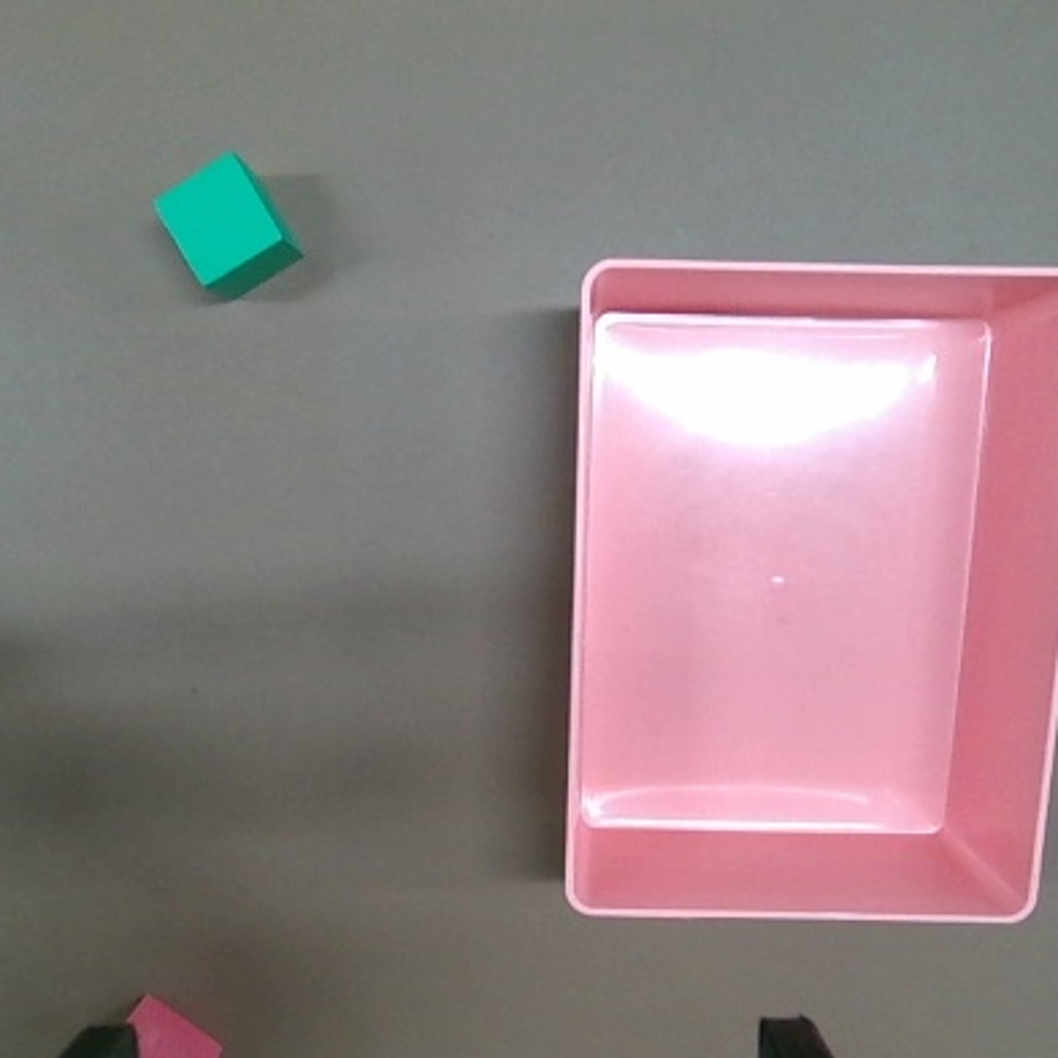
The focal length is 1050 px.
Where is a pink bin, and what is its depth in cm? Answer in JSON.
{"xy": [834, 453], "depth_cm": 58.4}
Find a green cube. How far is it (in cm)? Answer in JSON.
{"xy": [228, 231], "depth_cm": 52.3}
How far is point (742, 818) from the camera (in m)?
0.63
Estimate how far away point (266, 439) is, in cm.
59.1
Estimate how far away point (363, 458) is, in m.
0.59
